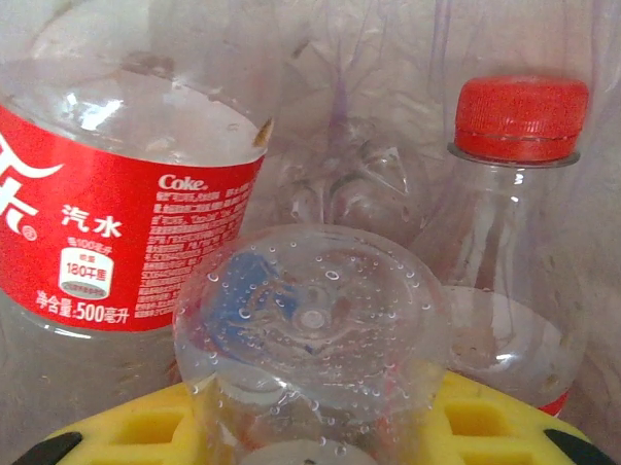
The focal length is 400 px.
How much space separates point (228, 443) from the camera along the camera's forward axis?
0.216 feet

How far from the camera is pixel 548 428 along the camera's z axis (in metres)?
0.06

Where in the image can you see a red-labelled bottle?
(108, 237)

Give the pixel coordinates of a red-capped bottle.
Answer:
(516, 247)

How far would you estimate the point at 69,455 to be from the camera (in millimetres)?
57

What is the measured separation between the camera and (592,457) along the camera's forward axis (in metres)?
0.06

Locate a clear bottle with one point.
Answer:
(310, 330)

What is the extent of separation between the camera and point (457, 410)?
2.80 inches

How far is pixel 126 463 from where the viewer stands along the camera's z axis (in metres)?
0.06
